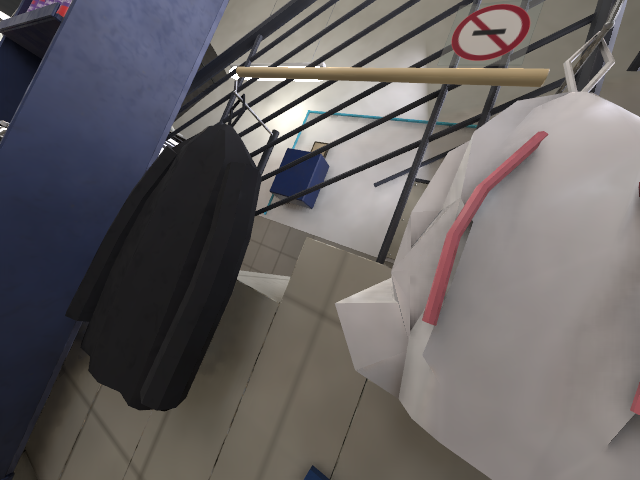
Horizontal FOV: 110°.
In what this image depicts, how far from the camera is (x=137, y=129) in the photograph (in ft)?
2.197

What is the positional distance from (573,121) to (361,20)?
348.2 cm

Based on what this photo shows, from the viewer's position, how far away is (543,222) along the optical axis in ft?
0.799

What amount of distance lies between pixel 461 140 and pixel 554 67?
2.846ft

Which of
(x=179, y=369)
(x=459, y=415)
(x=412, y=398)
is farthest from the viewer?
(x=179, y=369)

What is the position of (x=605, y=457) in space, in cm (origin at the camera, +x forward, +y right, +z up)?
(18.8, 23.6, -18.0)

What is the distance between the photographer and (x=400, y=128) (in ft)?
7.325

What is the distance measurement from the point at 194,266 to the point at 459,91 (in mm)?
2659

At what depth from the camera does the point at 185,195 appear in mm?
525

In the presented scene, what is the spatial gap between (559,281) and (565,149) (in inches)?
5.68

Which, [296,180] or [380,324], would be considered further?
[296,180]

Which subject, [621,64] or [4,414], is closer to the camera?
[4,414]

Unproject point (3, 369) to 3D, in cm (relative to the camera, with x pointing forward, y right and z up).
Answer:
(58.6, -81.9, -33.5)

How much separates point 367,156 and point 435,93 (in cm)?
184.9

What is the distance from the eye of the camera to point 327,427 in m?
0.447

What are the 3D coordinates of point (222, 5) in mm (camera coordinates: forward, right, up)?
(771, -332, 797)

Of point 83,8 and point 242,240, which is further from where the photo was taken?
point 83,8

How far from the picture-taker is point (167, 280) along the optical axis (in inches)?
19.48

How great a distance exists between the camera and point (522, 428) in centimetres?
21.7

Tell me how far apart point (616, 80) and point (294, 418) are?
300.1 centimetres

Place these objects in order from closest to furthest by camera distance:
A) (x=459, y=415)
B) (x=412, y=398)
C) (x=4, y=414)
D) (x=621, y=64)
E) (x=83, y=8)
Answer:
(x=459, y=415) < (x=412, y=398) < (x=83, y=8) < (x=4, y=414) < (x=621, y=64)

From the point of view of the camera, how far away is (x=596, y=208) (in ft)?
0.736

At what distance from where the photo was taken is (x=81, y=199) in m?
0.613
